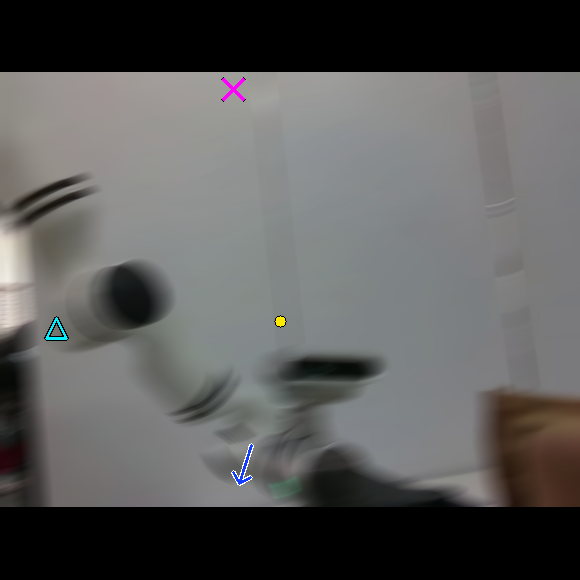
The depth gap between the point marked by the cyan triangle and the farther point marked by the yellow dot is 39 cm.
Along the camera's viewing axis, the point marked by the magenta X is 90 cm out.
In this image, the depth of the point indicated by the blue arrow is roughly 86 cm.
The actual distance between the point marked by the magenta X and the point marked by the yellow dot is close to 38 cm.
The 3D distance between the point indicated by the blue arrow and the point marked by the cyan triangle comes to 47 cm.
